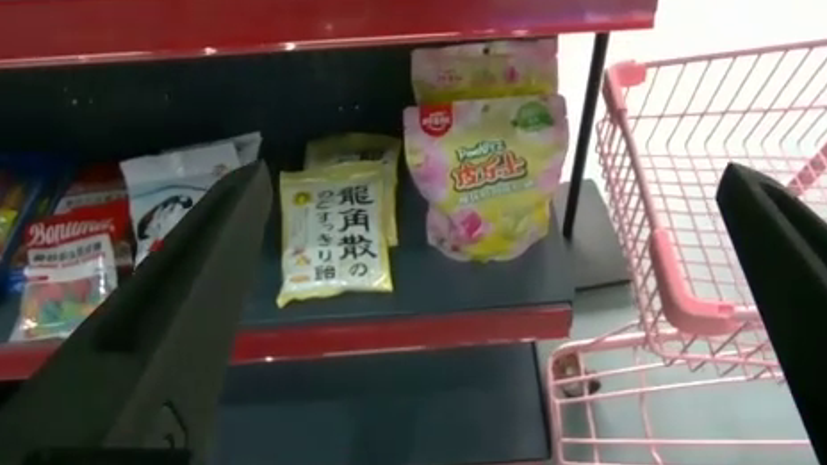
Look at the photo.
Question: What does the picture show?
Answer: Two dark gripper fingers face a store-like shelf of packaged sweets, with a pink wire shopping cart on the right.

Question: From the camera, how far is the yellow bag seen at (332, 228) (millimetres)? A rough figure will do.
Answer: 723

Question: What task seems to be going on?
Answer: The gripper seems to be picking snack bags from a shelf, perhaps to put them in the cart.

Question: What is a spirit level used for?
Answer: A spirit level is used to check whether a surface is perfectly horizontal or vertical.

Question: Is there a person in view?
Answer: No, there is no person in view.

